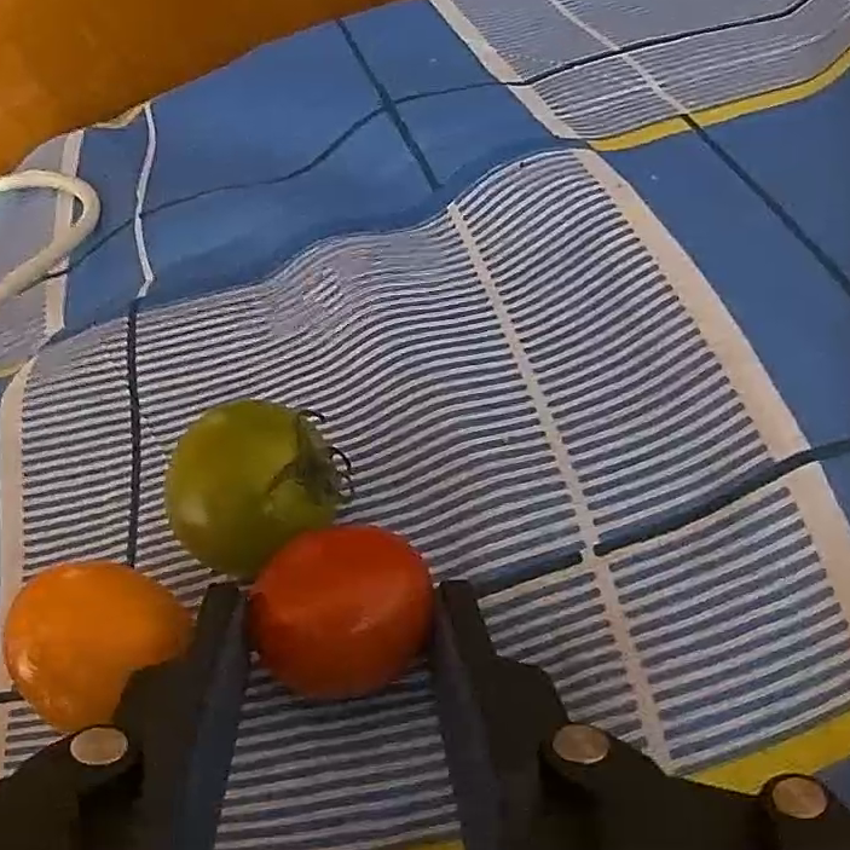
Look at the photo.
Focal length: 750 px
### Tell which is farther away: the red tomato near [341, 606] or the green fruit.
The green fruit

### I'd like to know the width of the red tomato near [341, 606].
Approx. 29 mm

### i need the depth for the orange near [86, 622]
Approx. 121 mm

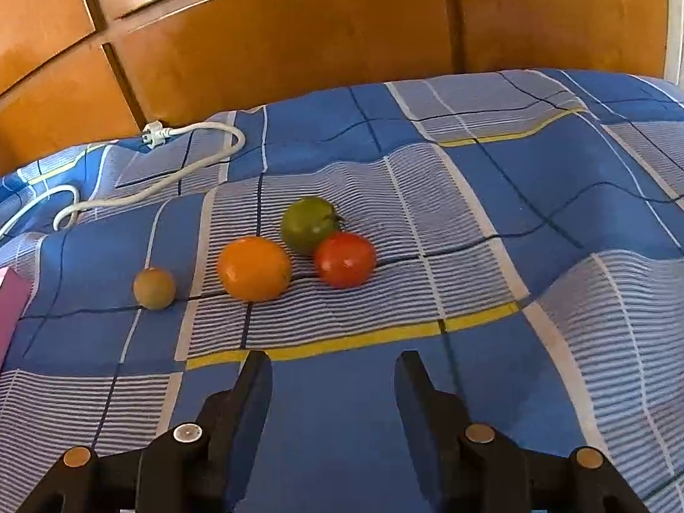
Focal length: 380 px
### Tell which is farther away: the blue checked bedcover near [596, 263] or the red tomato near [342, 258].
The red tomato

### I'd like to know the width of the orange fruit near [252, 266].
Approx. 39 mm

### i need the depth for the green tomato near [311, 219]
Approx. 203 mm

